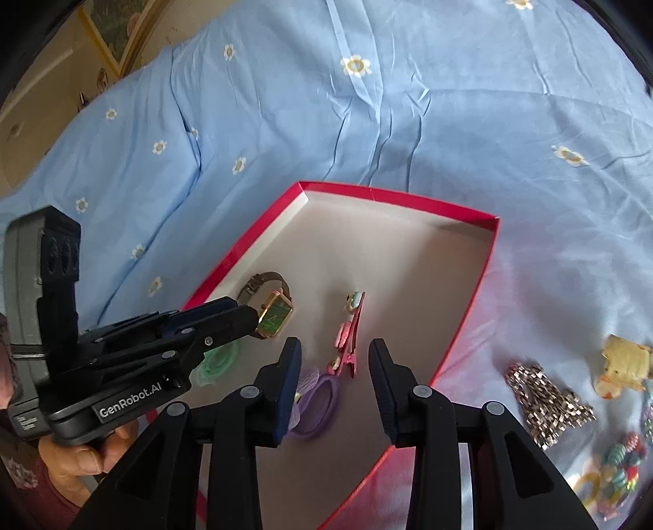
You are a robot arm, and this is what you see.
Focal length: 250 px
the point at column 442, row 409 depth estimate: 6.7 centimeters
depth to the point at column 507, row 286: 14.2 centimeters
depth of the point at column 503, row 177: 18.1 centimeters
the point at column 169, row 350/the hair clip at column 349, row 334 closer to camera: the point at column 169, row 350
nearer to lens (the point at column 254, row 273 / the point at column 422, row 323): the point at column 422, row 323
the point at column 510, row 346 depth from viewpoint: 12.0 centimeters
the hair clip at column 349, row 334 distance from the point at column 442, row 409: 9.0 centimeters
